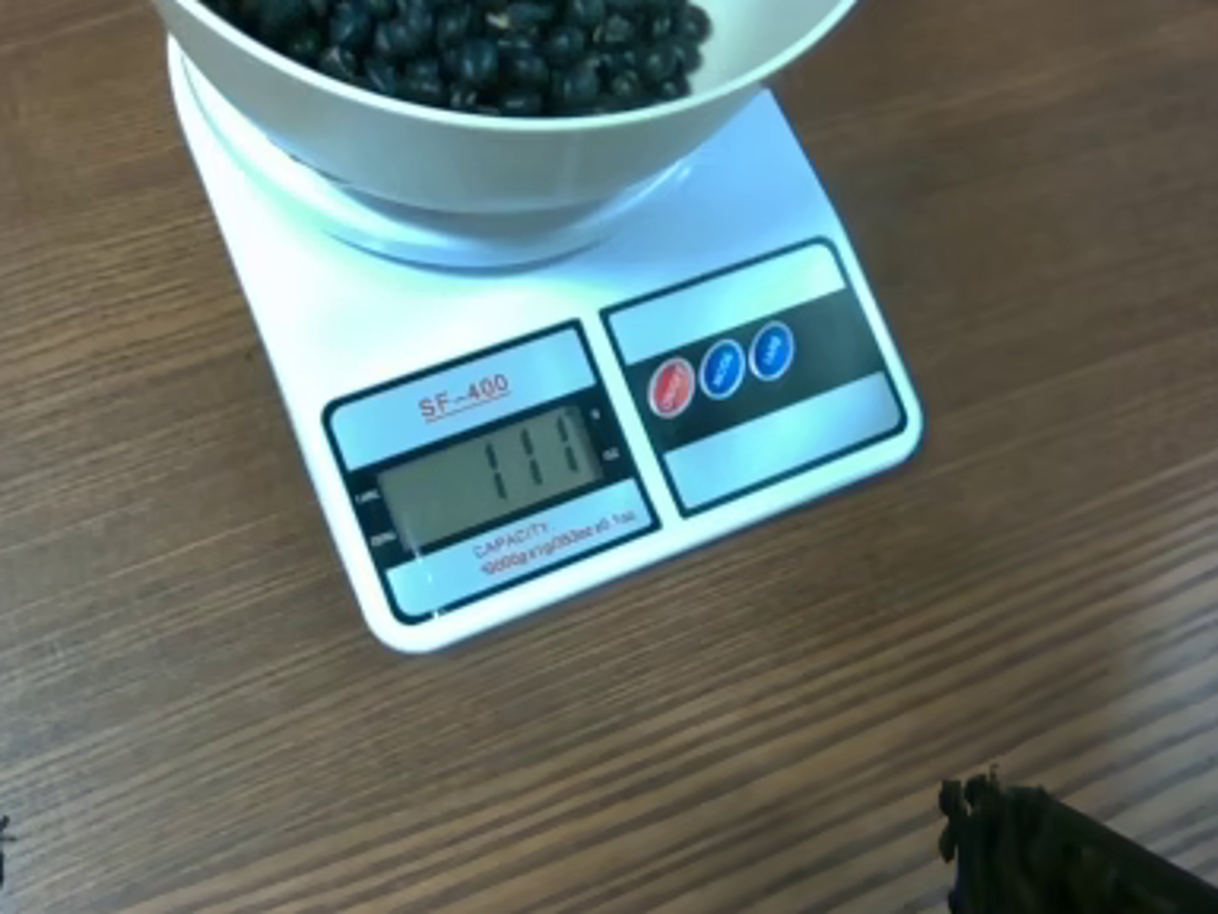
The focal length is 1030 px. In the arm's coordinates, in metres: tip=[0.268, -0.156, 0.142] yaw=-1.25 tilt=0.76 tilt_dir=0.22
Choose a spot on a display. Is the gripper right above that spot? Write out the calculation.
Display: at (515, 464)
Where the gripper would land: (433, 802)
Gap right in the picture: about 0.016 m
Gap up in the picture: about 0.078 m
Picture right, in the arm's axes = (cos(yaw), sin(yaw)) = (cos(-1.25), sin(-1.25)) = (0.315, -0.949)
Picture up, in the arm's axes = (-sin(yaw), cos(yaw)) = (0.949, 0.315)
Move = gap right * picture right + gap up * picture up = 0.016 * (0.315, -0.949) + 0.078 * (0.949, 0.315) = (0.079, 0.009) m
Target = tip + move = (0.268, -0.156) + (0.079, 0.009) = (0.347, -0.147) m
Distance to move = sqrt(0.079^2 + 0.009^2) = 0.080 m
Lined up (within 0.02 m)? 0.080 >= 0.02, so no
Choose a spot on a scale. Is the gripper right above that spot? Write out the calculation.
Scale: at (594, 382)
Where the gripper would land: (433, 802)
Gap right in the picture: about 0.036 m
Gap up in the picture: about 0.099 m
Picture right, in the arm's axes = (cos(yaw), sin(yaw)) = (cos(-1.25), sin(-1.25)) = (0.315, -0.949)
Picture up, in the arm's axes = (-sin(yaw), cos(yaw)) = (0.949, 0.315)
Move = gap right * picture right + gap up * picture up = 0.036 * (0.315, -0.949) + 0.099 * (0.949, 0.315) = (0.105, -0.003) m
Target = tip + move = (0.268, -0.156) + (0.105, -0.003) = (0.373, -0.159) m
Distance to move = sqrt(0.105^2 + (-0.003)^2) = 0.105 m
Lined up (within 0.02 m)? 0.105 >= 0.02, so no
